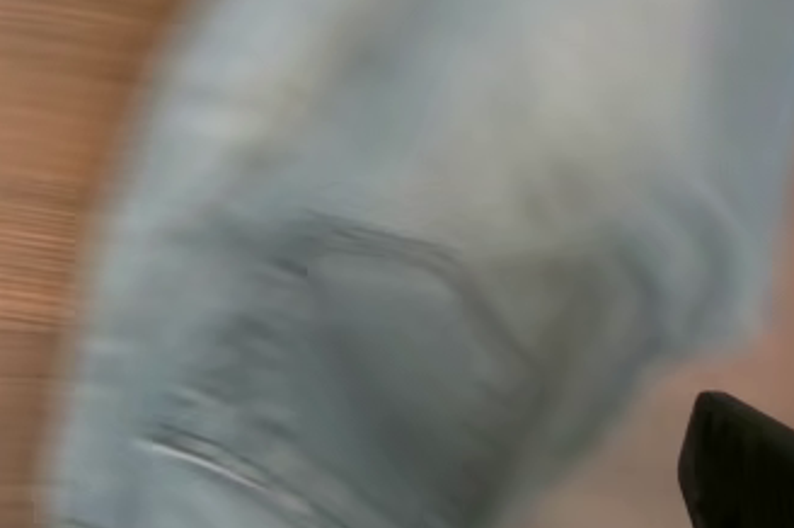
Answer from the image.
Could you estimate how far the jeans at pixel (449, 202) is from the fingertips of the gripper, in inches?
Approximately 10.1 inches.

